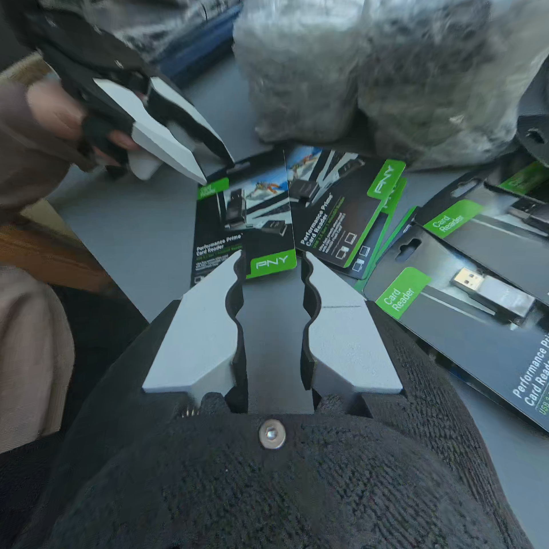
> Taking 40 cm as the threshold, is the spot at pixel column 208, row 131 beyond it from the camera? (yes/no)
no
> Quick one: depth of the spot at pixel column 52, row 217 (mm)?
approx. 817 mm
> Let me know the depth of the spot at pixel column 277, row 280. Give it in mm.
approx. 192 mm
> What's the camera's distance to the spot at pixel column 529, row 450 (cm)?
approx. 12 cm
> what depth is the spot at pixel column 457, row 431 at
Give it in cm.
approx. 5 cm
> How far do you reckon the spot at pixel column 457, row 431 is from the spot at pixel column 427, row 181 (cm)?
approx. 20 cm
